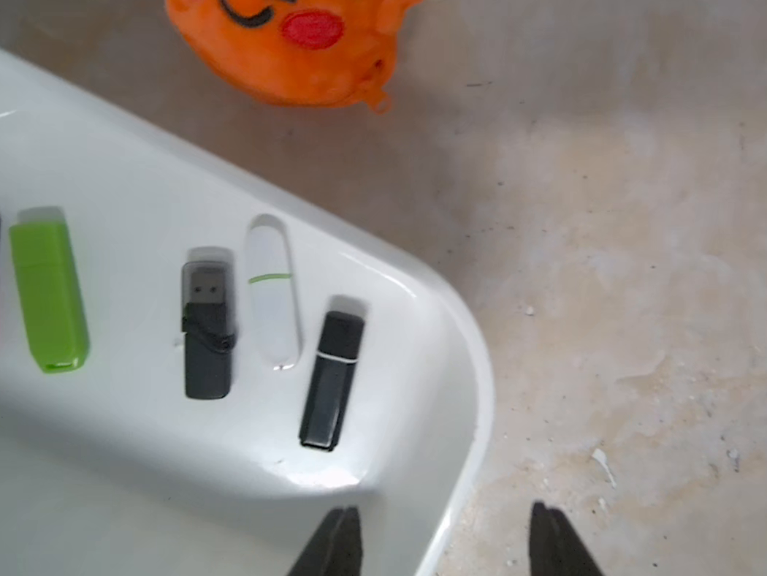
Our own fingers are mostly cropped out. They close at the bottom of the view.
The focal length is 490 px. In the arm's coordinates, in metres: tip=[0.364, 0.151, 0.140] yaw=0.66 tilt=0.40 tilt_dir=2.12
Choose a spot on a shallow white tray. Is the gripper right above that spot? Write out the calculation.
Shallow white tray: pixel (80, 518)
Spot straight below the gripper: (412, 360)
Offset right in the picture ≈ -0.136 m
Offset up in the picture ≈ -0.056 m
Picture right, in the arm's axes = (cos(yaw), sin(yaw)) = (cos(0.66), sin(0.66)) = (0.790, 0.613)
Picture up, in the arm's axes = (-sin(yaw), cos(yaw)) = (-0.613, 0.790)
Move = offset right * picture right + offset up * picture up = -0.136 * (0.790, 0.613) + (-0.056) * (-0.613, 0.790) = (-0.073, -0.128) m
New position = tip + move = (0.364, 0.151) + (-0.073, -0.128) = (0.291, 0.023) m
Length of the move = sqrt((-0.073)^2 + (-0.128)^2) = 0.147 m
Lined up (within 0.02 m)? 0.147 >= 0.02, so no
